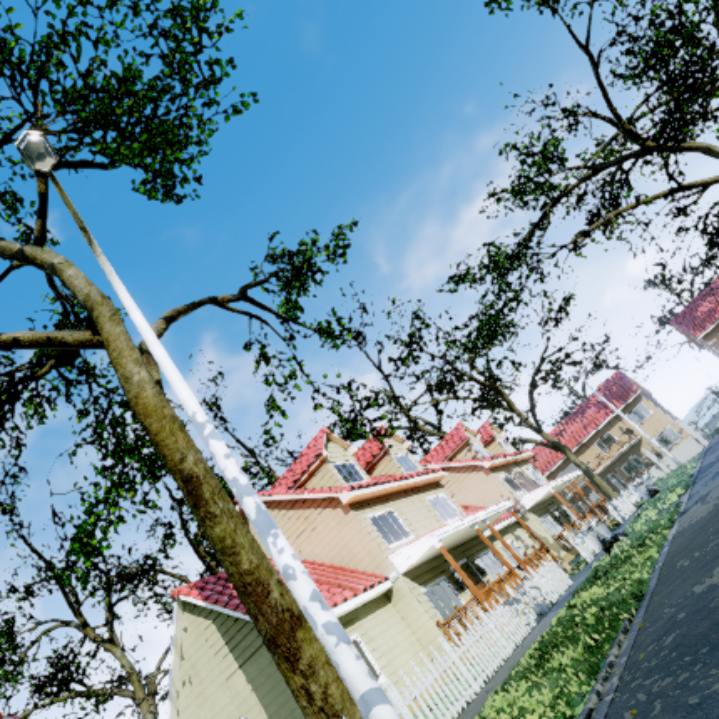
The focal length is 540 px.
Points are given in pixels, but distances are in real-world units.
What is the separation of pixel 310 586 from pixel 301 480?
15.7m

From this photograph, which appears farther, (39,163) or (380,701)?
(39,163)

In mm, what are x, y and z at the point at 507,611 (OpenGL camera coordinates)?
(3589, -6314, -14266)

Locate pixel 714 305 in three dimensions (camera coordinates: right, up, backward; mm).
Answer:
(32438, 5168, -54074)

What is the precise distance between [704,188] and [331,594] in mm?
17758

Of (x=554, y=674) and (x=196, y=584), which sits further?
(x=196, y=584)

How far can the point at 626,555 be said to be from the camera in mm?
13973

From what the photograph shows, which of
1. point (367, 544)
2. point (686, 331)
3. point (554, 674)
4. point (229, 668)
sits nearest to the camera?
point (554, 674)

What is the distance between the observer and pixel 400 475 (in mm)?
23969

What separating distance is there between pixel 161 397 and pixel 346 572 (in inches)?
378

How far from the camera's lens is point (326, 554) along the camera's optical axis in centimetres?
2006

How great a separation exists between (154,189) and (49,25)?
7157mm

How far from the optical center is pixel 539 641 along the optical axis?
409 inches

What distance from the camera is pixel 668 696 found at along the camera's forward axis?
14.5 feet

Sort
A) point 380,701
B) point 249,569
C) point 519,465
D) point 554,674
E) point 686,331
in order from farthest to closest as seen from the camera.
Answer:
1. point 686,331
2. point 519,465
3. point 249,569
4. point 554,674
5. point 380,701

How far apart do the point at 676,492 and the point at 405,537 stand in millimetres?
9506

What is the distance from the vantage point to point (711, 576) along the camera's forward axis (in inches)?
269

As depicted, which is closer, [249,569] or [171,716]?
[249,569]

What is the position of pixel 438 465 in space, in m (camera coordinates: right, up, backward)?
(4.59, -6.47, -33.90)

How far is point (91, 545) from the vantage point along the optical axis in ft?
57.3

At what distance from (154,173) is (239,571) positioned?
1737cm

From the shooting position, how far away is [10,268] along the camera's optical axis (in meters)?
18.8

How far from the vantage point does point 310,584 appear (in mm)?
5891
